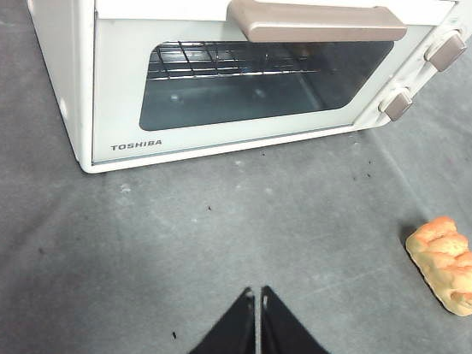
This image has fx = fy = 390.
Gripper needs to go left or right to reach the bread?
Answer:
right
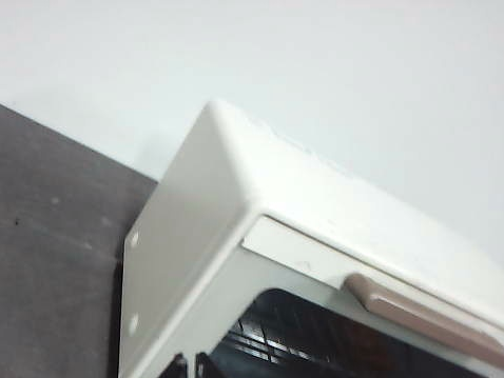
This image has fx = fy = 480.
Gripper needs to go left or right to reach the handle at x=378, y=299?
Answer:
right
